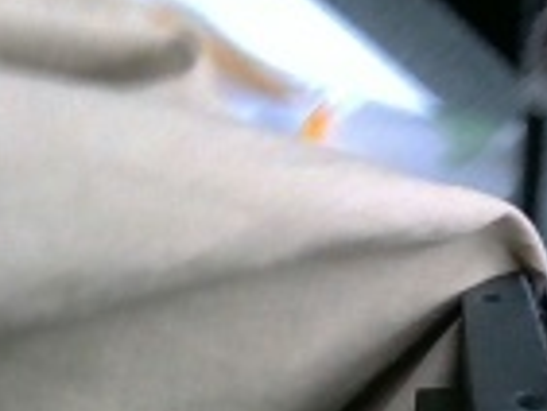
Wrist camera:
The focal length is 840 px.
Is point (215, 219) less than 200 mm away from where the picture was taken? yes
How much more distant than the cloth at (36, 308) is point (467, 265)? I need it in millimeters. About 28 mm.
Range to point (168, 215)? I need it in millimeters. About 111 mm.
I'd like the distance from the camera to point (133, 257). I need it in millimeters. It's 108 mm away.
